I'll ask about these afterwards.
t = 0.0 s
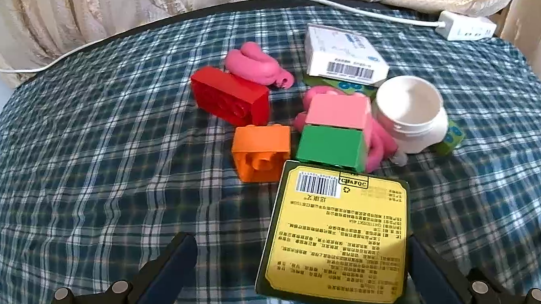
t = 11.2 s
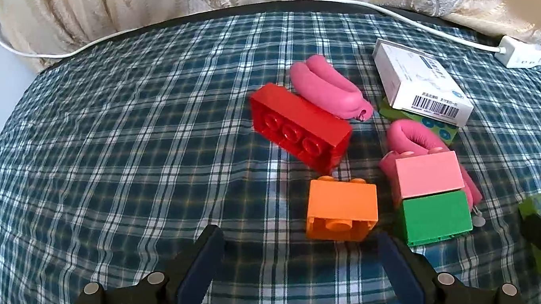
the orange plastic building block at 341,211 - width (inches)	1.2
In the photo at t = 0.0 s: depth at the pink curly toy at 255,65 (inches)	6.3
